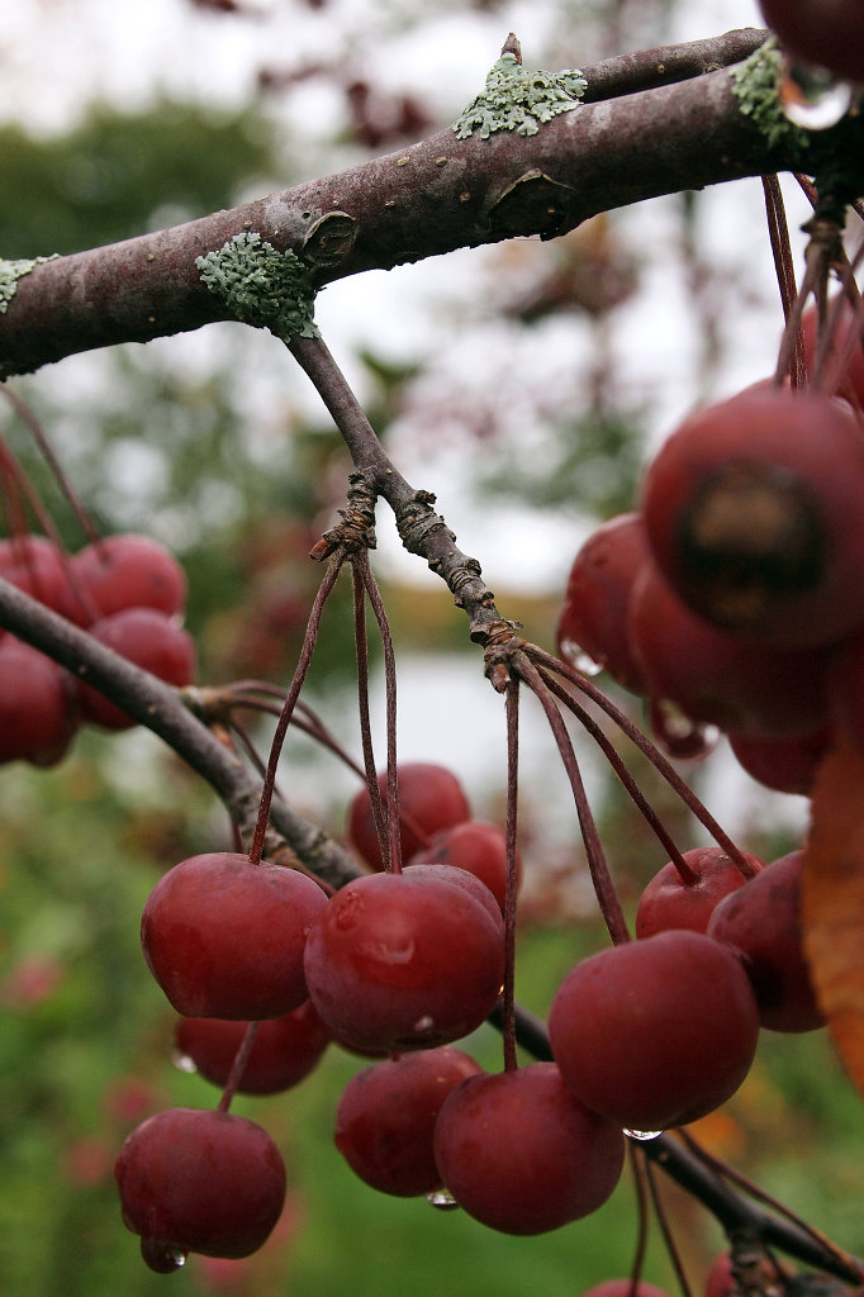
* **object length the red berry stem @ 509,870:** 4 cm
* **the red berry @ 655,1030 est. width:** 2 cm
